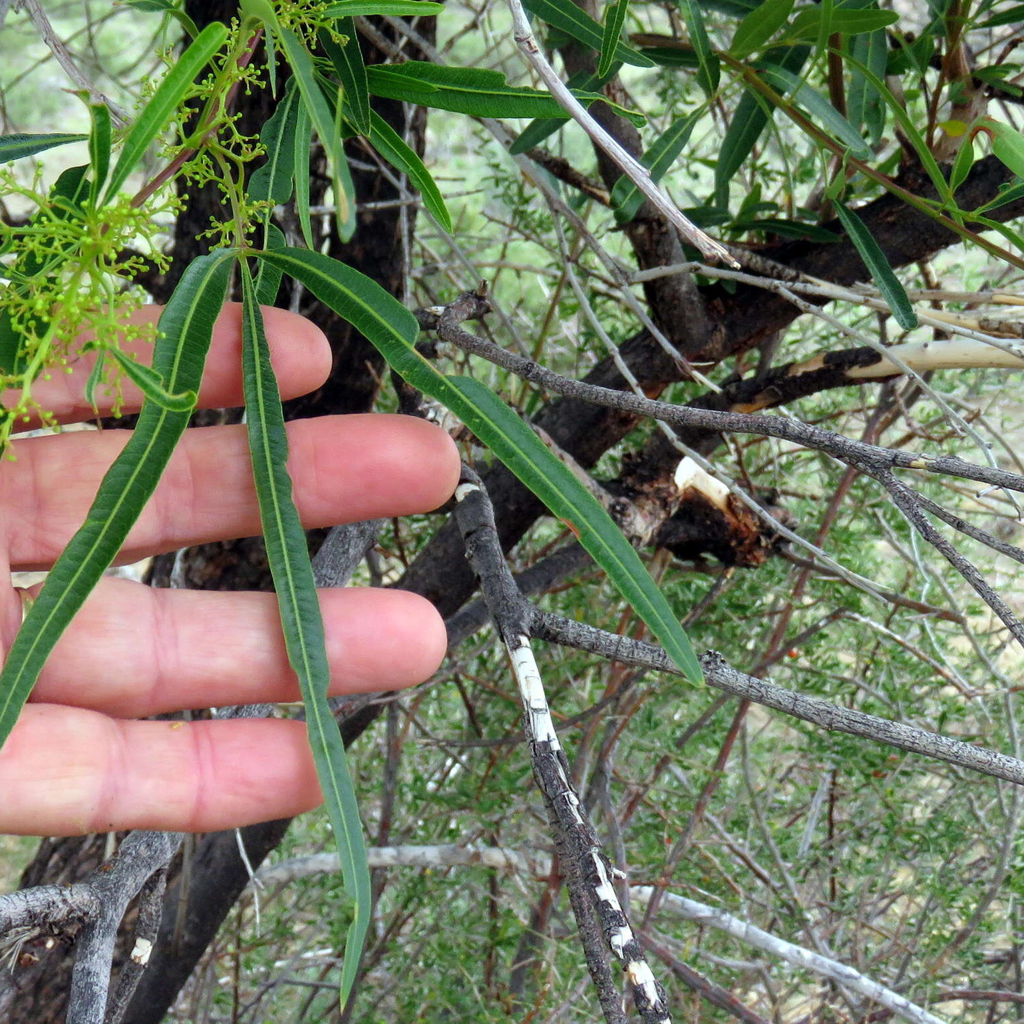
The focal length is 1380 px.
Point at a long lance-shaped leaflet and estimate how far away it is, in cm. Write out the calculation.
Location: (301, 623)
Edge pixels: (241, 263), (344, 1000)
Size in the image = √((344 - 241)² + (1000 - 263)²) = 744 px
Physical size ≈ 12.8 cm
Depth = focal length × physical size / size in the image = 1380 × 12.8 / 744 = 23.7 cm
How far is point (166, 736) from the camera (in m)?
0.287
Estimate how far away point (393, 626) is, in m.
0.277
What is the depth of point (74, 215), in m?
0.215
